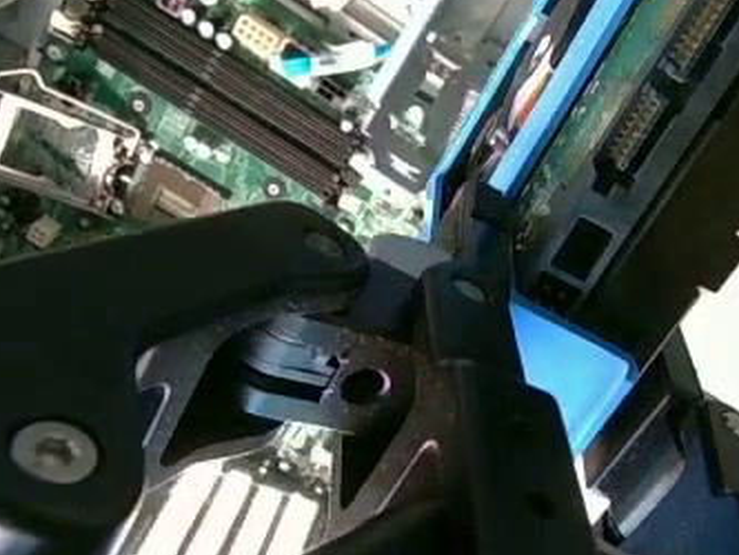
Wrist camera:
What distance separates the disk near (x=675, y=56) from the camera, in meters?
That's 0.118 m.

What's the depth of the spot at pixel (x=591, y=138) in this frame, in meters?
Approximately 0.130 m.

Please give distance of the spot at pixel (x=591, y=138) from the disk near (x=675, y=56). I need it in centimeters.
Around 1.8 cm.

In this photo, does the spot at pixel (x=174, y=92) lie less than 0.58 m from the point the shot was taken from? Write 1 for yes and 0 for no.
1

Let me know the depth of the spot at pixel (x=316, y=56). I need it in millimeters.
Maybe 377 mm.

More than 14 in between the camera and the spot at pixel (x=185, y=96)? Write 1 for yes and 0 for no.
1

